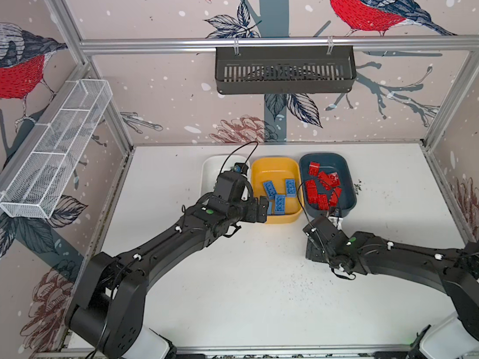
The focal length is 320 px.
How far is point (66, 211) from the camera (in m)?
0.92
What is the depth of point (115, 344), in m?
0.43
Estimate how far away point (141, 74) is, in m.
1.05
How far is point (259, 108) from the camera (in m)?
1.15
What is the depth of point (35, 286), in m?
0.79
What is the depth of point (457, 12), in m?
0.90
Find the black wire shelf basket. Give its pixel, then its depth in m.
(261, 70), 1.081 m
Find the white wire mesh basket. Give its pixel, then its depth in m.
(34, 192), 0.707 m
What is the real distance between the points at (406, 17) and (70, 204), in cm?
112.0
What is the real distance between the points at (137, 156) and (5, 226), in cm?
56.1
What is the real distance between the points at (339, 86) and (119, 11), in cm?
66.8
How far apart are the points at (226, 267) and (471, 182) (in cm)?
82.1
